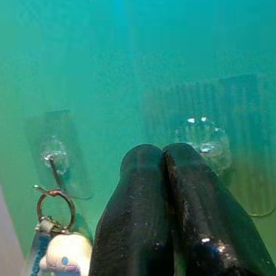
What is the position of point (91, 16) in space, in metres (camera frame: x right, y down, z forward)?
(-0.021, -0.055, 0.137)

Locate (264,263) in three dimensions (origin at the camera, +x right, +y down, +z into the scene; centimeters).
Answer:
(2.5, 2.5, 6.1)

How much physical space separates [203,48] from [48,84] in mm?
97

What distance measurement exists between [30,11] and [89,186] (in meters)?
0.101

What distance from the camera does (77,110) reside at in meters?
0.163

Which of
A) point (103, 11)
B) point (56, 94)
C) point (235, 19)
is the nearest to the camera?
point (235, 19)

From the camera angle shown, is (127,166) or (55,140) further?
(55,140)

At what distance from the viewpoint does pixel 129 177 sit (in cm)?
7.6

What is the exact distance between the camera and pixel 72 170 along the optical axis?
0.588 feet

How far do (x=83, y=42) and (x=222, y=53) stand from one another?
0.229 ft

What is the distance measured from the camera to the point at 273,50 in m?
0.096

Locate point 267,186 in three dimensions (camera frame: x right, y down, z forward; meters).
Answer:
(0.046, 0.017, 0.110)

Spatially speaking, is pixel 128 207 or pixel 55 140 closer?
pixel 128 207

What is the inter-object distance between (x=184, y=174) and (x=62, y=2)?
113 mm

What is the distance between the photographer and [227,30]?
102 millimetres

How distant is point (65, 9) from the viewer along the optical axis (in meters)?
0.146

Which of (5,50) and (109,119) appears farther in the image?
(5,50)

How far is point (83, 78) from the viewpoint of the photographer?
0.153m

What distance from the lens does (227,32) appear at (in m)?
0.102

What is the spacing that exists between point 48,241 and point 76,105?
92 mm

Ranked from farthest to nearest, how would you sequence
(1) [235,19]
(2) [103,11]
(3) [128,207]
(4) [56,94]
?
(4) [56,94] → (2) [103,11] → (1) [235,19] → (3) [128,207]

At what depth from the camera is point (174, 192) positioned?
74 millimetres
